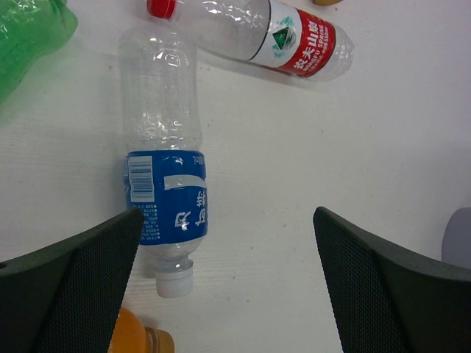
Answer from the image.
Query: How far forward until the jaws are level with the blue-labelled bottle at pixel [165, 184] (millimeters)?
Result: Roughly 54 millimeters.
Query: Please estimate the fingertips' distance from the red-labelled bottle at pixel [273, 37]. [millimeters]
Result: Roughly 202 millimeters.
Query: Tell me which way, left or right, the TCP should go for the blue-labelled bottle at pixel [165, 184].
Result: Left.
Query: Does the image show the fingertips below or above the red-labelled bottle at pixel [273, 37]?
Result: Below.
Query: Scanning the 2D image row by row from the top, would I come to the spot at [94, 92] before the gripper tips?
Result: Yes.
